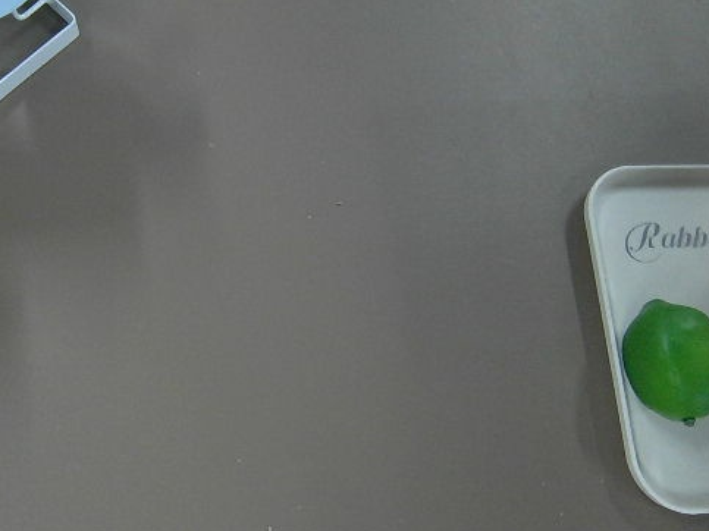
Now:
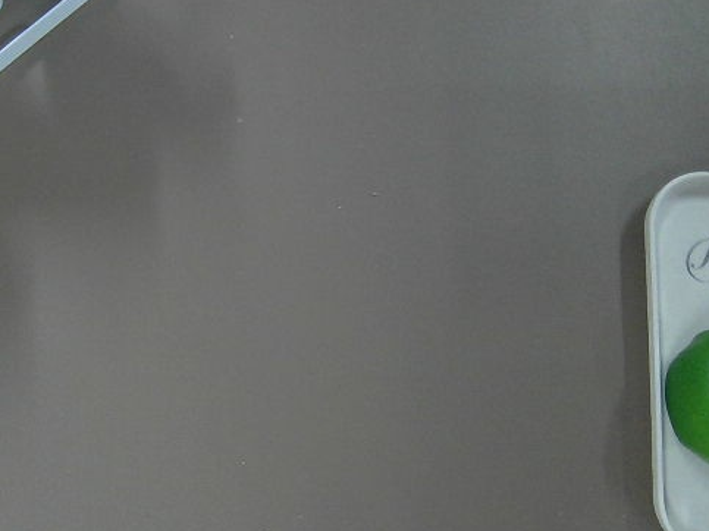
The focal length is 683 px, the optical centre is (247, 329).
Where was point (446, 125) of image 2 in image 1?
[399, 139]
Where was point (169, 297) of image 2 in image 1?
[157, 307]
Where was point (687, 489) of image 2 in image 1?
[656, 451]
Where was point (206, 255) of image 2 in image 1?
[189, 267]
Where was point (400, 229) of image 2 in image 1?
[366, 233]
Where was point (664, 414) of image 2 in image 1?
[625, 383]
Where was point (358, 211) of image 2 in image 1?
[327, 219]
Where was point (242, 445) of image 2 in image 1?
[238, 442]
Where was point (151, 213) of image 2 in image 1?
[135, 232]
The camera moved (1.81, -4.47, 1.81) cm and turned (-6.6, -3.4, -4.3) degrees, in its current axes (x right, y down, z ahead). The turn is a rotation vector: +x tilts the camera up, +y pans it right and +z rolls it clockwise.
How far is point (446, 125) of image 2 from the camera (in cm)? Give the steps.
Match in image 1: (399, 139)
Lens distortion: small
Without the rotation = (399, 139) rotated by (6.6, 3.4, 4.3) degrees = (467, 62)
Shift in y = 62 − 125 = -63 px
Pixels from centre = 62 − 329 = -267 px
Depth = (focal length × move down − pixels from centre × move ahead) ÷ shift = (683 × (-4.47) − (-267) × 1.81) ÷ (-63) = (-3053.01 − (-483.27)) ÷ (-63) = -2569.74 ÷ (-63) = 40.8 cm
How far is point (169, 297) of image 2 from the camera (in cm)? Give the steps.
Match in image 1: (157, 307)
Lens distortion: small
Without the rotation = (157, 307) rotated by (6.6, 3.4, 4.3) degrees = (202, 223)
Shift in y = 223 − 297 = -74 px
Pixels from centre = 223 − 329 = -106 px
Depth = (focal length × move down − pixels from centre × move ahead) ÷ shift = (683 × (-4.47) − (-106) × 1.81) ÷ (-74) = (-3053.01 − (-191.86)) ÷ (-74) = -2861.15 ÷ (-74) = 38.7 cm
